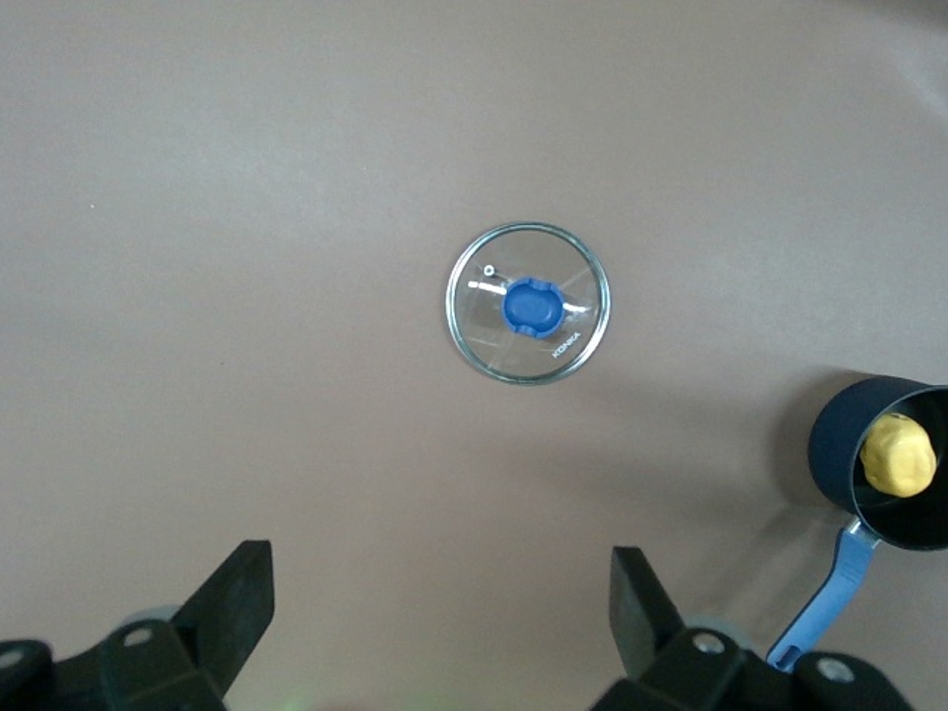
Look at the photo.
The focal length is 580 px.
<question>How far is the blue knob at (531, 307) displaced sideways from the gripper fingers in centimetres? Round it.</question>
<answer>6 cm to the right</answer>
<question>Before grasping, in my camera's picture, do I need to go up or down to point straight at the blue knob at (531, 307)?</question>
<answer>Up</answer>
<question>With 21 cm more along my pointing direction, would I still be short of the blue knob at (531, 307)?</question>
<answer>Yes</answer>
